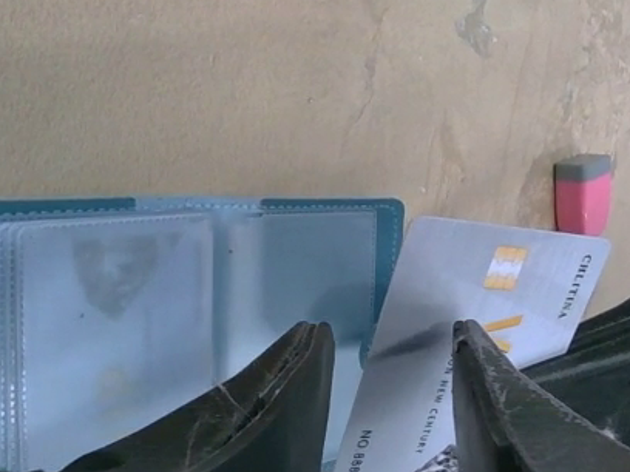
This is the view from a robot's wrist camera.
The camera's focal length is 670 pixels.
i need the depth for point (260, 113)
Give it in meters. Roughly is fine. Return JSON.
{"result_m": 0.23}
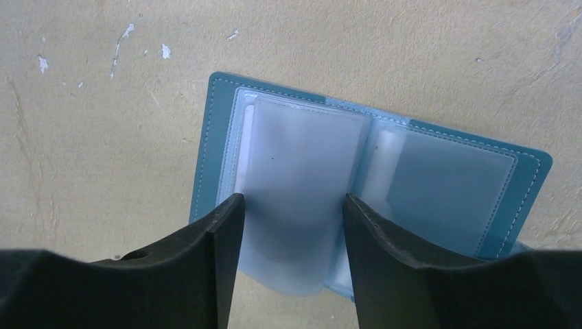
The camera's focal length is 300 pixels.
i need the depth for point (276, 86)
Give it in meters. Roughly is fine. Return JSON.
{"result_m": 0.15}
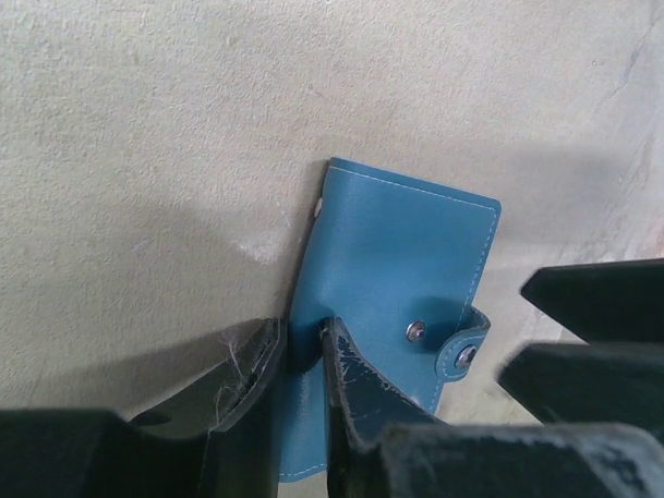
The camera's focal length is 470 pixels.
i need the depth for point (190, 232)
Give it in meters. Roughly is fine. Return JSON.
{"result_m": 0.13}
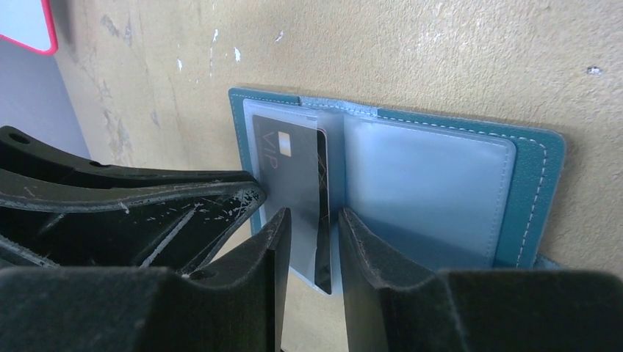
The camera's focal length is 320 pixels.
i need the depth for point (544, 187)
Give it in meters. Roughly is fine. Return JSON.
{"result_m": 0.09}
